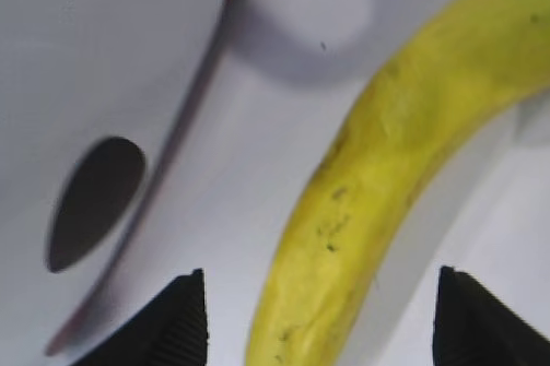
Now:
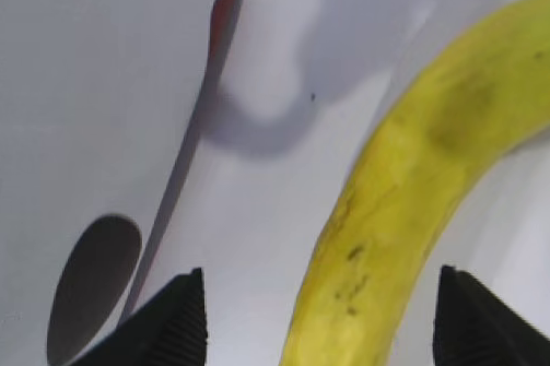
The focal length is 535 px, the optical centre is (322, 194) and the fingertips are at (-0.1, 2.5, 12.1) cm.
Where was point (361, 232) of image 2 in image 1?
[347, 174]
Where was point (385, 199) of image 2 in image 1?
[373, 145]
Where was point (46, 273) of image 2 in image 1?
[43, 188]
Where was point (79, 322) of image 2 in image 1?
[78, 234]
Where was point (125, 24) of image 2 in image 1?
out of view
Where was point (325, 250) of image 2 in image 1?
[311, 188]
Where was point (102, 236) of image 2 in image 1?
[104, 157]
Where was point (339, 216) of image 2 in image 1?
[328, 157]
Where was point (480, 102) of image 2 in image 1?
[473, 59]
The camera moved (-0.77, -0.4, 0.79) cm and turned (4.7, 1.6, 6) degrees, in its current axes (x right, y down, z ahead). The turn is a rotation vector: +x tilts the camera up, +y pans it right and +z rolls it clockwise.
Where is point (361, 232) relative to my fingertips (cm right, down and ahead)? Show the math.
Same point in image 1: (347, 174)
Lens distortion: small
Without the rotation = (347, 174) rotated by (-4.7, -1.6, -6) degrees = (332, 216)
Parallax in x = 332 - 361 = -29 px
Pixels from centre = 332 - 322 = 10 px
Depth = (focal length × move right - pixels from centre × move ahead) / parallax = (535 × (-0.77) - 10 × 0.79) / (-29) = (-411.95 - 7.9) / (-29) = -419.85 / (-29) = 14.5 cm
Right of the camera = (x - centre x) × depth / focal length = (361 - 322) × 14.5 / 535 = 1.1 cm
Down from the camera = (y - centre y) × depth / focal length = (232 - 194) × 14.5 / 535 = 1.0 cm
Offset = (right, down, depth) - fingertips = (1.1, 1.0, 14.5) - (-0.1, 2.5, 12.1) = (1.2, -1.5, 2.4) cm
Would closing now pinch that exact spot? no
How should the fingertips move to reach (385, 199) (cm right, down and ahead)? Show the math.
Same point in image 1: (373, 145)
Lens distortion: small
Without the rotation = (373, 145) rotated by (-4.7, -1.6, -6) degrees = (355, 185)
Parallax in x = 355 - 385 = -30 px
Pixels from centre = 355 - 322 = 33 px
Depth = (focal length × move right - pixels from centre × move ahead) / parallax = (535 × (-0.77) - 33 × 0.79) / (-30) = (-411.95 - 26.07) / (-30) = -438.02 / (-30) = 14.6 cm
Right of the camera = (x - centre x) × depth / focal length = (385 - 322) × 14.6 / 535 = 1.7 cm
Down from the camera = (y - centre y) × depth / focal length = (199 - 194) × 14.6 / 535 = 0.1 cm
Offset = (right, down, depth) - fingertips = (1.7, 0.1, 14.6) - (-0.1, 2.5, 12.1) = (1.8, -2.4, 2.5) cm
Would closing now pinch that exact spot? no
